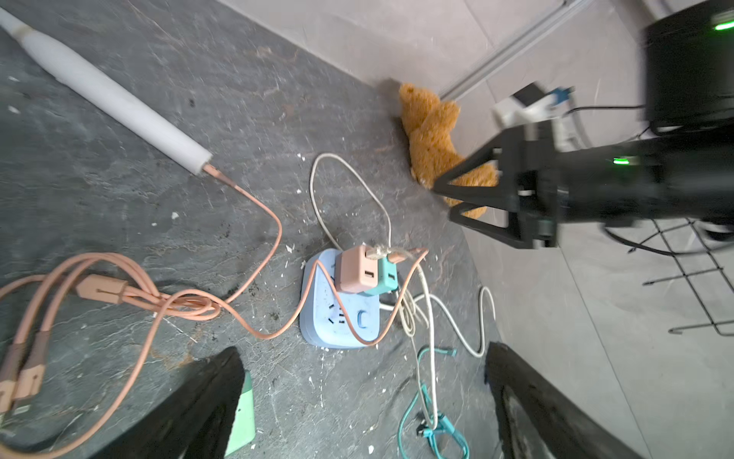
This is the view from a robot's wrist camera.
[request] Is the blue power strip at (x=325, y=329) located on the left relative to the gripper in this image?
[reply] Yes.
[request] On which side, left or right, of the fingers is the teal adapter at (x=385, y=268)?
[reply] Right.
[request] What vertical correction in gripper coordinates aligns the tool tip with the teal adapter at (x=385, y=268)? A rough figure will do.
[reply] 8 cm down.
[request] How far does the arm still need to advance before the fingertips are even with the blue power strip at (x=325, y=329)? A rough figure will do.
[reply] 12 cm.
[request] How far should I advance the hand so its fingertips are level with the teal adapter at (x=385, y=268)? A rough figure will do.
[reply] 16 cm.
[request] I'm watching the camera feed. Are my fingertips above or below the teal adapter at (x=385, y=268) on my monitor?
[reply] Below.
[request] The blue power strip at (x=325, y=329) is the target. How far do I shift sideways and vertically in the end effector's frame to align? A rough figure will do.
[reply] 4 cm to the left and 12 cm down.
